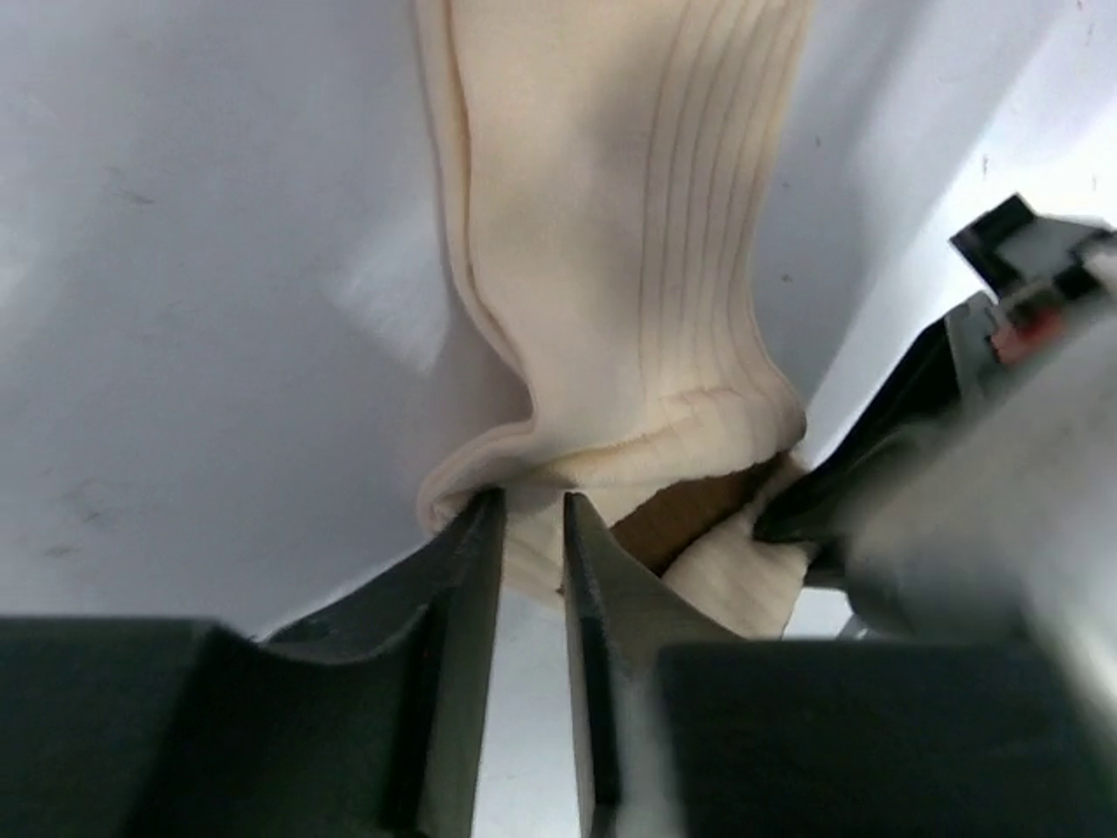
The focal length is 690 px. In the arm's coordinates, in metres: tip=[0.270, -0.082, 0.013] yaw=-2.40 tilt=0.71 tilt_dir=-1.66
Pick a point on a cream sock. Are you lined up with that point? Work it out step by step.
Cream sock: pixel (606, 131)
Where the gripper would land if lowered straight down: (520, 497)
Gap right in the image ≈ 0.024 m
Gap up in the image ≈ 0.075 m
Image right, in the arm's axes = (cos(yaw), sin(yaw)) = (cos(-2.40), sin(-2.40)) = (-0.737, -0.675)
Image up, in the arm's axes = (-sin(yaw), cos(yaw)) = (0.675, -0.737)
Move = gap right · image right + gap up · image up = 0.024 · (-0.737, -0.675) + 0.075 · (0.675, -0.737) = (0.033, -0.071) m
Goal = tip + move = (0.270, -0.082) + (0.033, -0.071) = (0.303, -0.153) m
Length of the move = √(0.033² + (-0.071)²) = 0.078 m
Lined up (within 0.02 m)? 0.078 ≥ 0.02, so no
